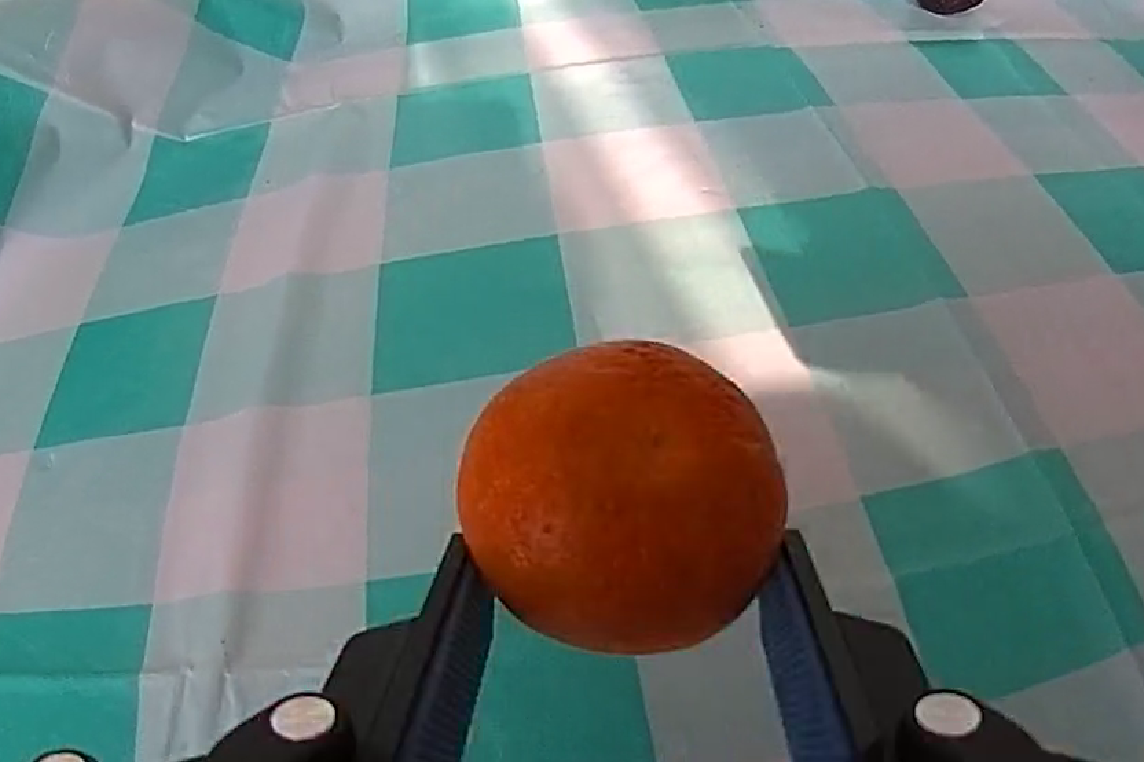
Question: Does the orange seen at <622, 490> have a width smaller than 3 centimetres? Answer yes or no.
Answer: No

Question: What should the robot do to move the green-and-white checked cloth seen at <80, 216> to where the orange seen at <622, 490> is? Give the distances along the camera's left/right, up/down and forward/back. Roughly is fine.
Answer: 22 centimetres to the right, then 7 centimetres down, then 19 centimetres back

